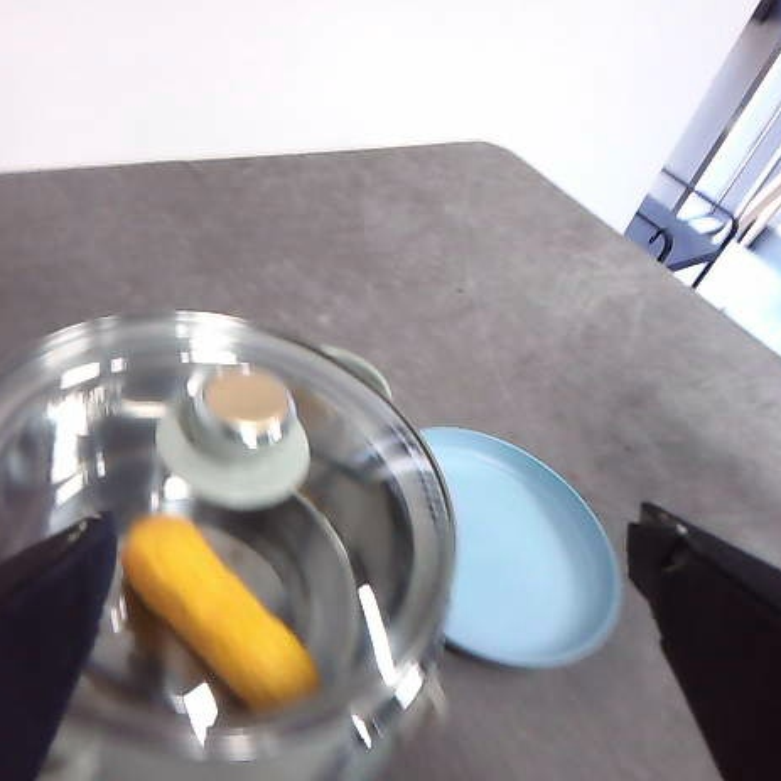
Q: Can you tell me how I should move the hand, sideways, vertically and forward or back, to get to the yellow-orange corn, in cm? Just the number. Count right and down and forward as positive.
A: [-7.9, 16.8, 20.0]
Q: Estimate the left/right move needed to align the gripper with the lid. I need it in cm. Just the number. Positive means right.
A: -2.7
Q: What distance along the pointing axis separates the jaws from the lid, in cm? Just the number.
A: 30.1
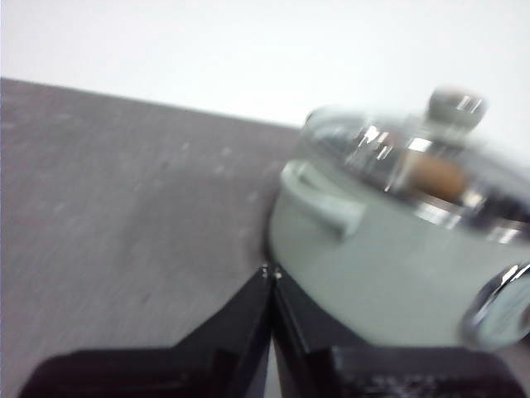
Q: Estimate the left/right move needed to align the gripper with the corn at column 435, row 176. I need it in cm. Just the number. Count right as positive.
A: 16.7
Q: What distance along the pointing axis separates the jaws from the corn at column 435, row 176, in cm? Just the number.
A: 25.4
